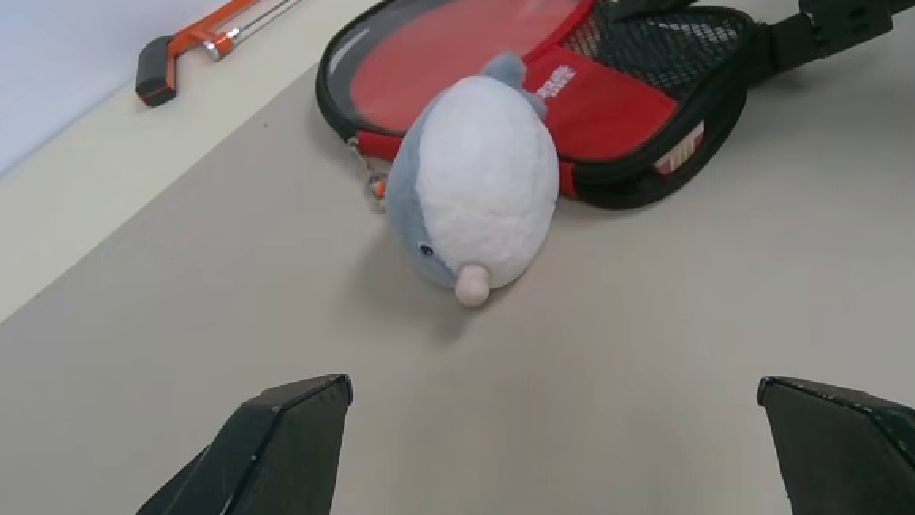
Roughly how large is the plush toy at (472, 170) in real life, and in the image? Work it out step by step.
Actual span: about 7.3 cm
Endpoints: (430, 102), (530, 262)
Apparent span = sqrt((530 - 430)^2 + (262 - 102)^2) = 189 px
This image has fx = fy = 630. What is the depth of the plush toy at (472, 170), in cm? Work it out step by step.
Depth = focal length * actual span / apparent span = 630 * 7.3 / 189 = 24.3 cm
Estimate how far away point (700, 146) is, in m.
0.274
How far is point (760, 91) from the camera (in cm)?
30.1
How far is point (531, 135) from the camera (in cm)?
24.9
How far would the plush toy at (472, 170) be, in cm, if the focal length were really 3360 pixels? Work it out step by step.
Depth = focal length * actual span / apparent span = 3360 * 7.3 / 189 = 129.8 cm
